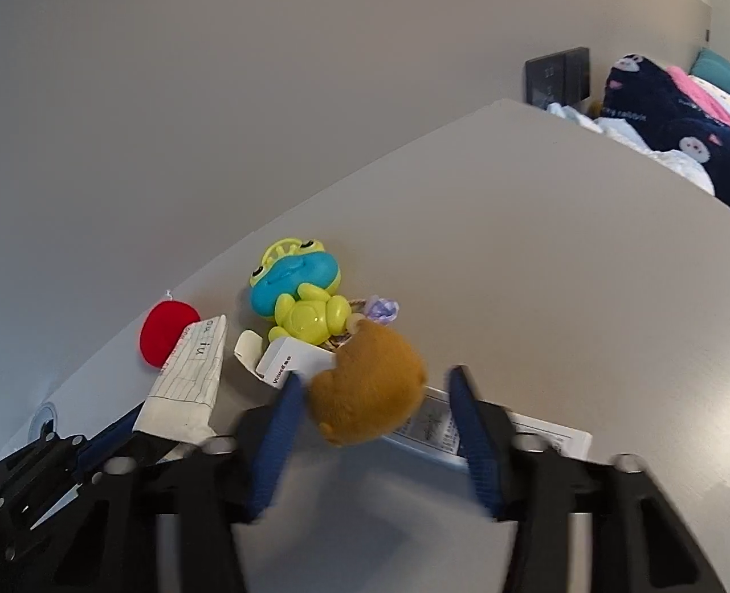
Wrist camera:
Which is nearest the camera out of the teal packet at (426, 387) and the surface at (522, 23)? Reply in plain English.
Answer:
The camera can't see the teal packet from here.
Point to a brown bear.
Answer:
(368, 391)
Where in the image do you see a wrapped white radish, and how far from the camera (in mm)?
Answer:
I don't see any wrapped white radish in this image.
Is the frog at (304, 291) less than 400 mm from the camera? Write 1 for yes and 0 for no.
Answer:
1
